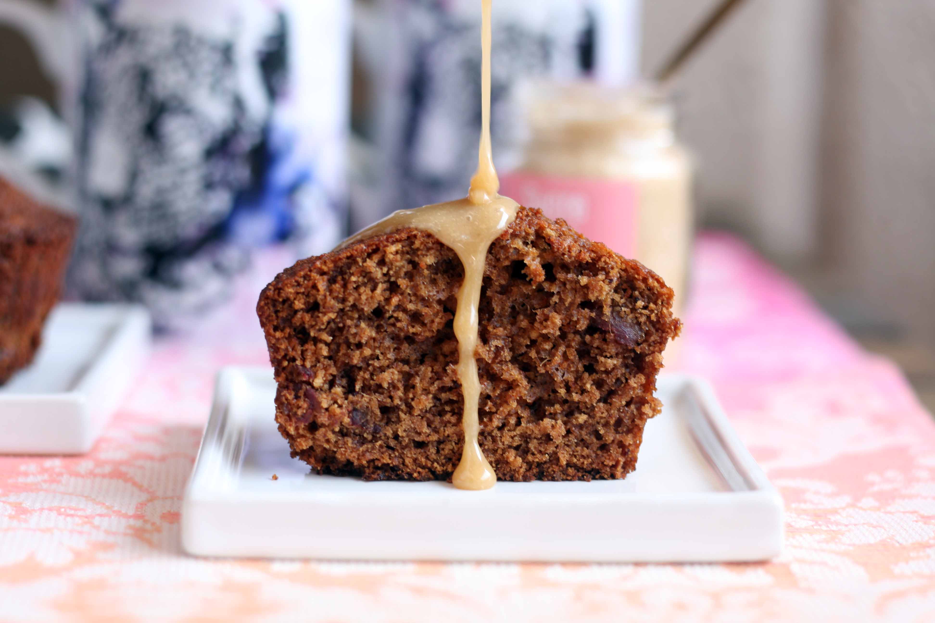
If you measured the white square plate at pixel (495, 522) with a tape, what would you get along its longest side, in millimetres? approximately 119 millimetres
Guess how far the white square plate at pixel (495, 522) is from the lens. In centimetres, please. approximately 29.2 centimetres
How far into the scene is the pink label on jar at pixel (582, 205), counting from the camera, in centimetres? approximately 42.8 centimetres
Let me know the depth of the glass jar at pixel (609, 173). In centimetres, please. approximately 42.8 centimetres
